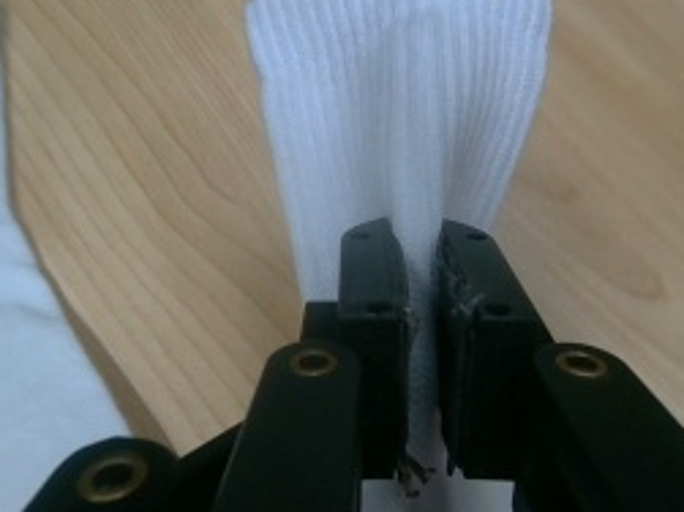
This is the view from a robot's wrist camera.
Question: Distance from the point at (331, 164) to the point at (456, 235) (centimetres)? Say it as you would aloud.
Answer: four centimetres

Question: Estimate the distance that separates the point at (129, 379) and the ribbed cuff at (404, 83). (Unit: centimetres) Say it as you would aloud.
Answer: twelve centimetres

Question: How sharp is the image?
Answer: Somewhat soft and grainy

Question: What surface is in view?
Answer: Light wood-grain surface

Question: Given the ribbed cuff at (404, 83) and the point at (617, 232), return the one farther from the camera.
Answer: the point at (617, 232)

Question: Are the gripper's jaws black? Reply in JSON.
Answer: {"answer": "yes"}

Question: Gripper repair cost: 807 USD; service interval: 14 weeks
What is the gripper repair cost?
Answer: The gripper repair cost is 807 USD.

